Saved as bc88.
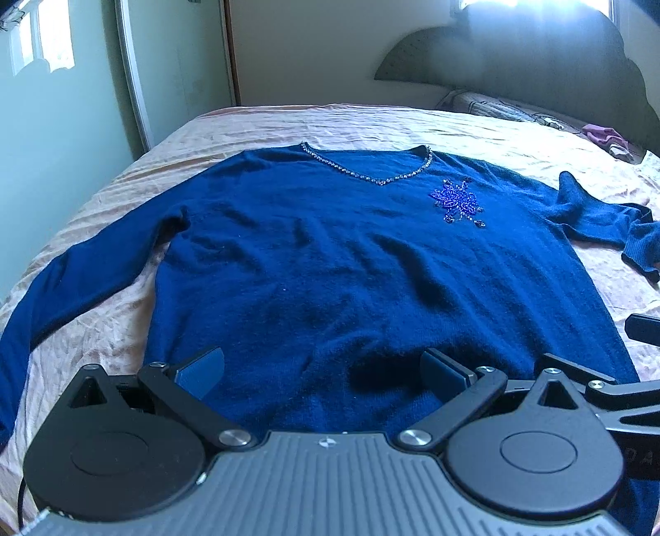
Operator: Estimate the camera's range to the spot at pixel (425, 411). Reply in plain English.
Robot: Close to 146 mm.
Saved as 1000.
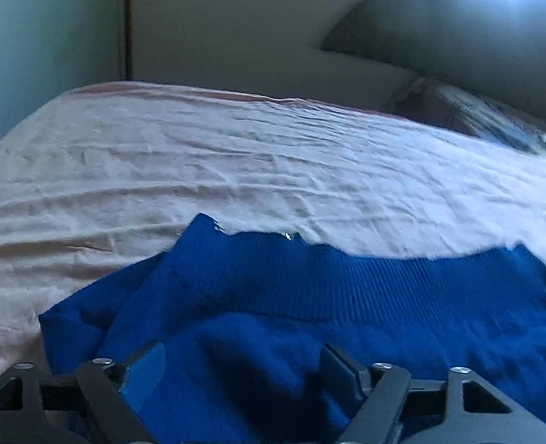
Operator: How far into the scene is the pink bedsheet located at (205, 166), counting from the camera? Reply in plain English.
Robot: Close to 324 mm.
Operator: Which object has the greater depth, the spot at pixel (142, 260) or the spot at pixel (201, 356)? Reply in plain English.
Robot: The spot at pixel (142, 260) lies farther out.
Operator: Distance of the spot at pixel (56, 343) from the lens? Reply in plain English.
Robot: I'd say 138 mm.
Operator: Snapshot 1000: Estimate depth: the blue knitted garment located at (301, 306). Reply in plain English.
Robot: 200 mm, roughly.
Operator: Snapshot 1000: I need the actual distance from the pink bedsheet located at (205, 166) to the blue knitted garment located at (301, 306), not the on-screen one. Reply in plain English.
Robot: They're about 177 mm apart.
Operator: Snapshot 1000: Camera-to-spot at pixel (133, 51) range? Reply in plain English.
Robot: I'd say 1231 mm.
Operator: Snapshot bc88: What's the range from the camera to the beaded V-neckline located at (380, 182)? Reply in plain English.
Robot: 346 mm from the camera.
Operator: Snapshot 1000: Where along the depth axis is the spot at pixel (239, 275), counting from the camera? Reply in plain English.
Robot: Looks like 205 mm.
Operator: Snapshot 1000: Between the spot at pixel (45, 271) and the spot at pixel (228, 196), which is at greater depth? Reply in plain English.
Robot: The spot at pixel (228, 196) is further.
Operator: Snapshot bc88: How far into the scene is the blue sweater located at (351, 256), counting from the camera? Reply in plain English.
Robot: That's 244 mm.
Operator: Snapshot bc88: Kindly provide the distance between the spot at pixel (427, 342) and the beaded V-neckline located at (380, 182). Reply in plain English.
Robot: approx 235 mm
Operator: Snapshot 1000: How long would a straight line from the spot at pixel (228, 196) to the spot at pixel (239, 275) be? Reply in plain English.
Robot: Roughly 99 mm.
